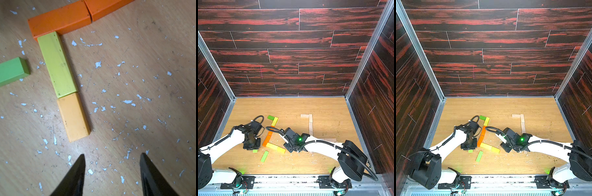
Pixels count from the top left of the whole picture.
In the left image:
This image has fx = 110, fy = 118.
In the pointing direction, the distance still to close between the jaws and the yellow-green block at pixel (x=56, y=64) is 3.9 in.
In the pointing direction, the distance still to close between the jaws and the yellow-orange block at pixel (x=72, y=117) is 2.5 in.
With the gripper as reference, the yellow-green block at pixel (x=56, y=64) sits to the left.
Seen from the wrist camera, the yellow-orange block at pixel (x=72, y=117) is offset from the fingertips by 2.0 in to the left.
